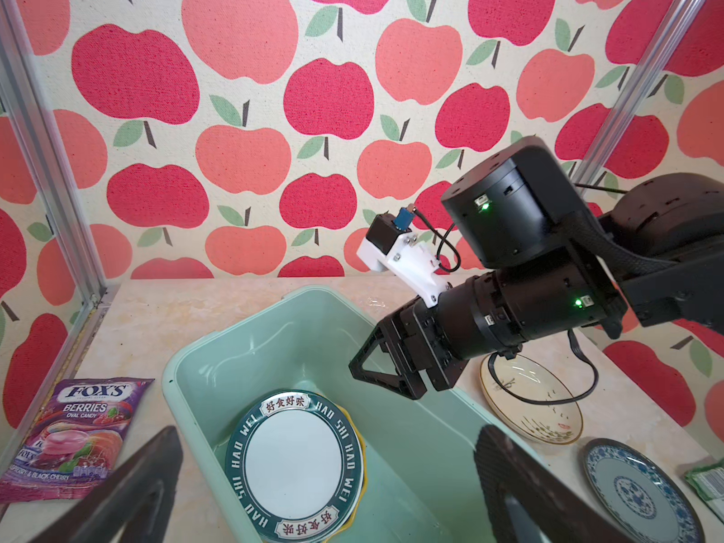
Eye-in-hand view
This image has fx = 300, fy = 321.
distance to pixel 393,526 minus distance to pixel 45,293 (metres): -0.073
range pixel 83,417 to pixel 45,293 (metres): 0.256
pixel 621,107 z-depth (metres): 0.794
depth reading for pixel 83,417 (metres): 0.391
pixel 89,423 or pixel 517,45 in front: pixel 89,423
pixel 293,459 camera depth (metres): 0.414
